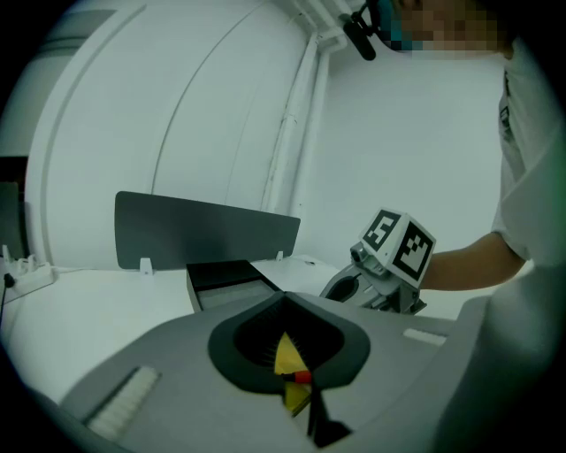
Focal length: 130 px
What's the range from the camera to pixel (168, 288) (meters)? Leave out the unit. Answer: 0.292
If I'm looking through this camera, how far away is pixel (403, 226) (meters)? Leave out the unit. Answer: 0.111
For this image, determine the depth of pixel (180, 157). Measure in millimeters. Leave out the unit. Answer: 397
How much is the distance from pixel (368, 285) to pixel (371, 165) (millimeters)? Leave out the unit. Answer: 870
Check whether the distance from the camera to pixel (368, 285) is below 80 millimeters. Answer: nope
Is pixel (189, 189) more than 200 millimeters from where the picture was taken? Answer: yep
